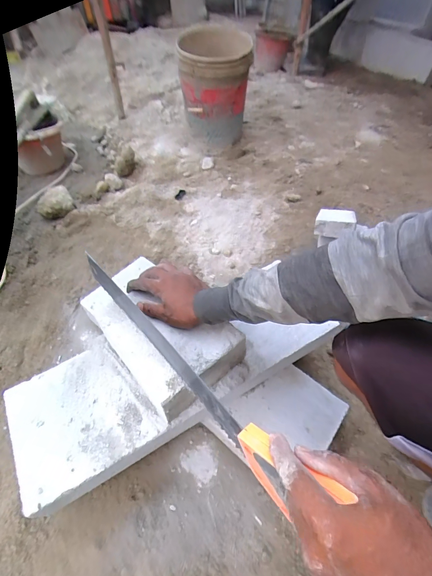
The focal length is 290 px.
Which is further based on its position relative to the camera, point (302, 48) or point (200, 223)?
point (302, 48)

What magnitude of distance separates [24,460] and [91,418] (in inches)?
4.10

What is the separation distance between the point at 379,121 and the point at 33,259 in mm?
1719

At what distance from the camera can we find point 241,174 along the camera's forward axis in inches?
49.28

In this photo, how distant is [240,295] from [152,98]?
1904mm

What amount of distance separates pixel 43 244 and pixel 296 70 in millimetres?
2137

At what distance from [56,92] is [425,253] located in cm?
222.8

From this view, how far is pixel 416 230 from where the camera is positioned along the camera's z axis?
26.1 centimetres

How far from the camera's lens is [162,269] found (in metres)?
0.500

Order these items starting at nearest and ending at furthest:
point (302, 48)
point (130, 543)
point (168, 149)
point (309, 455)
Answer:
point (309, 455) → point (130, 543) → point (168, 149) → point (302, 48)

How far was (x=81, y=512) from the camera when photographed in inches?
20.28

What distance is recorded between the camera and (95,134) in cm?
162.9

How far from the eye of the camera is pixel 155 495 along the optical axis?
1.790 ft

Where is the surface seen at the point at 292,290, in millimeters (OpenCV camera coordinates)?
(90, 2, 341)

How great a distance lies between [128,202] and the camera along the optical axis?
1.110 metres

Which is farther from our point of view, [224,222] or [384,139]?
[384,139]

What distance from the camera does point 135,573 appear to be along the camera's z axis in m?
0.478

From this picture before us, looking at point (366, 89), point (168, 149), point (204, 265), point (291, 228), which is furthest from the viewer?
point (366, 89)

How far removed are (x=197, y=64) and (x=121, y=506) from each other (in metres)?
1.390

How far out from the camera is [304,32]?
79.34 inches

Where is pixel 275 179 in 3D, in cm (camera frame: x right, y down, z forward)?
(24.3, -44.1, 118.8)

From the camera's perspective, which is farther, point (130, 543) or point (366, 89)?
point (366, 89)

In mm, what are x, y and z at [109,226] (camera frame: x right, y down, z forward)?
(-372, -214, 1024)
